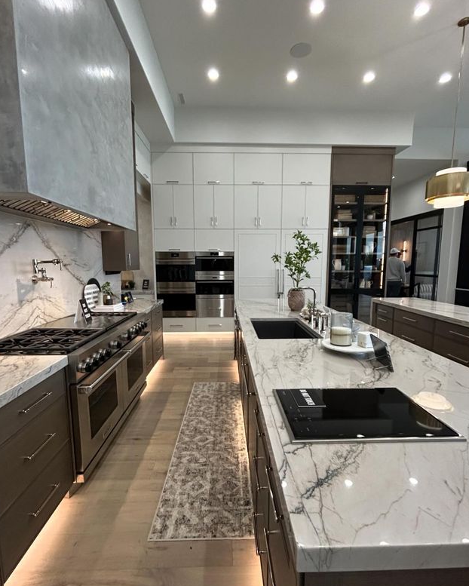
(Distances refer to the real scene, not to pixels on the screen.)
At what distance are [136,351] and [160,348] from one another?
4.14 ft

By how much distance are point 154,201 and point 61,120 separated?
11.0 feet

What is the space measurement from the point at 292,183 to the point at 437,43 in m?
2.25

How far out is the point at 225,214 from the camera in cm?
495

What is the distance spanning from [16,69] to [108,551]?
2.20m

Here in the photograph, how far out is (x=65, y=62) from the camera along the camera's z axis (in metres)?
1.63

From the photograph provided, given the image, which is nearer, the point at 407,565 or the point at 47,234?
the point at 407,565

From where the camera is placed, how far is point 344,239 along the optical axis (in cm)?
517

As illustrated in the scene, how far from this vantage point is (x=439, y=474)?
0.62m

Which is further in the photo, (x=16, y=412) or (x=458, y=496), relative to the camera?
(x=16, y=412)

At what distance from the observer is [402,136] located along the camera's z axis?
479cm

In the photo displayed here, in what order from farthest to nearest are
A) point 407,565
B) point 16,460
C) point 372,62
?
point 372,62, point 16,460, point 407,565

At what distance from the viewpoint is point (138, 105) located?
11.7 feet

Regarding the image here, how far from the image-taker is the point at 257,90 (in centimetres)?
421

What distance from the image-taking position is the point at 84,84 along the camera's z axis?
184 centimetres

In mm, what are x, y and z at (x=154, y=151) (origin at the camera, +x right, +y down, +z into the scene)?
(-1291, -2258, 4807)

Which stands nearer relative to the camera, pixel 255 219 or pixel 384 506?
pixel 384 506

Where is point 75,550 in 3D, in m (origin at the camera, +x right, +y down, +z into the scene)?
(-0.77, 1.25, 1.38)

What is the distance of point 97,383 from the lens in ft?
5.80

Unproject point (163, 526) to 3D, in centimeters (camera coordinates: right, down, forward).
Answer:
(-37, 123, 150)

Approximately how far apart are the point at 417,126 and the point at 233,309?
15.0 ft

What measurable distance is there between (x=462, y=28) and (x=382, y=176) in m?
2.05

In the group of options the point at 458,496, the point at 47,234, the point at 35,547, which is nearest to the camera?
the point at 458,496
